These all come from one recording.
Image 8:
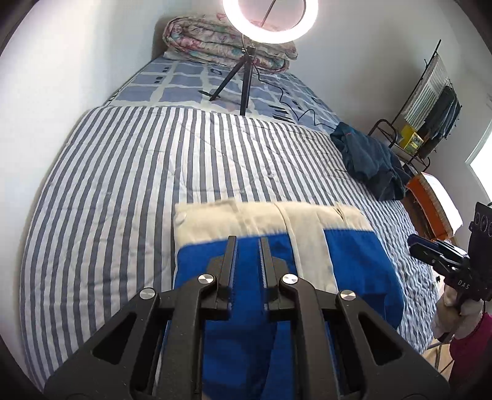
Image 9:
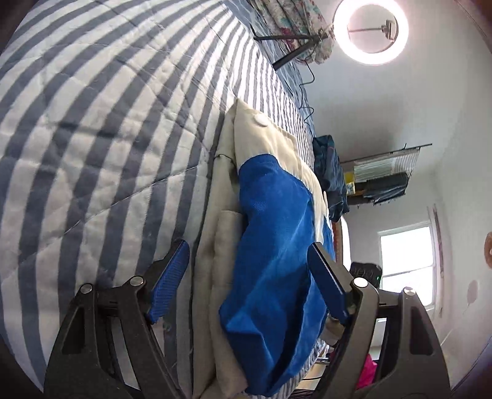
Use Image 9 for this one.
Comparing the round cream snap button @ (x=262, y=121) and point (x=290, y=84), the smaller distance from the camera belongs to the round cream snap button @ (x=262, y=121).
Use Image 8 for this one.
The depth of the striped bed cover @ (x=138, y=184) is 0.253 m.
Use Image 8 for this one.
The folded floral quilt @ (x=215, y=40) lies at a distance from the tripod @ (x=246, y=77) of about 0.561 m.
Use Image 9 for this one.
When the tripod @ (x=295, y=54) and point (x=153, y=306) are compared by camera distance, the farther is the tripod @ (x=295, y=54).
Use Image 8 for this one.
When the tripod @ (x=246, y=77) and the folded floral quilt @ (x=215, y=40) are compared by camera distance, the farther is the folded floral quilt.
